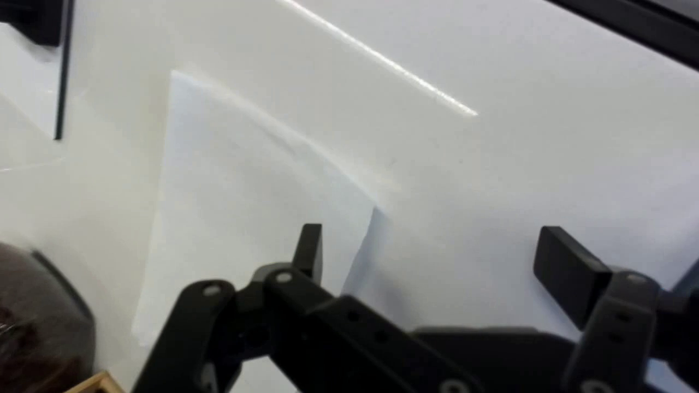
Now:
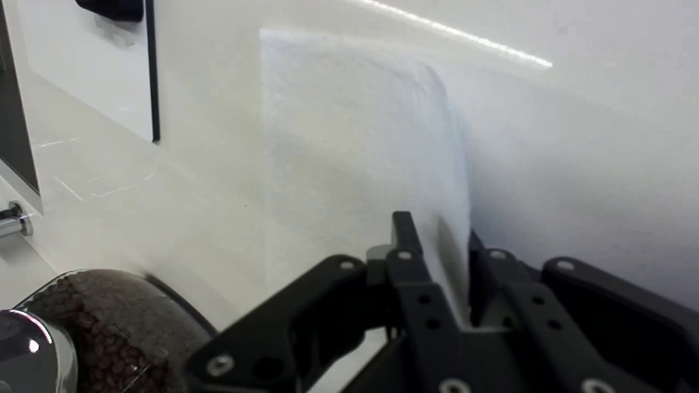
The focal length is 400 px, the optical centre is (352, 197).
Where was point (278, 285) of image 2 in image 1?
[138, 271]
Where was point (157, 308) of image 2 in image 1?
[35, 278]
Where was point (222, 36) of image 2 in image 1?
[118, 76]
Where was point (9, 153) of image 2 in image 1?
out of view
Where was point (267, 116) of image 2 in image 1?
[143, 142]
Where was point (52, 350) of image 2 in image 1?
out of view
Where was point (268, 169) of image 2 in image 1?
[140, 180]
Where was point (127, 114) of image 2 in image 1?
[36, 113]
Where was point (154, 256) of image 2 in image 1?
[43, 235]
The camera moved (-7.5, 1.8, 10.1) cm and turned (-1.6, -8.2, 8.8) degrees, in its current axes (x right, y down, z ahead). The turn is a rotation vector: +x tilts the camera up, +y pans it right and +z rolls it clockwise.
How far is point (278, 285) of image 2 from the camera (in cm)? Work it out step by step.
Match in image 1: (138, 271)
Lens distortion: small
With the camera's turn undone = (138, 271) rotated by (1.6, 8.2, -8.8) degrees = (219, 281)
Shift in x = 219 − 278 = -59 px
Pixels from centre = 219 − 352 = -133 px
Depth = (focal length × move right − pixels from centre × move ahead) / shift = (400 × (-7.5) − (-133) × 10.1) / (-59) = (-3000 − (-1343.3)) / (-59) = -1656.7 / (-59) = 28.1 cm
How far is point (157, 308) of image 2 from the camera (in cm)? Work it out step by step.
Match in image 1: (35, 278)
Lens distortion: small
With the camera's turn undone = (35, 278) rotated by (1.6, 8.2, -8.8) degrees = (134, 298)
Shift in x = 134 − 157 = -23 px
Pixels from centre = 134 − 352 = -218 px
Depth = (focal length × move right − pixels from centre × move ahead) / shift = (400 × (-7.5) − (-218) × 10.1) / (-23) = (-3000 − (-2201.8)) / (-23) = -798.2 / (-23) = 34.7 cm
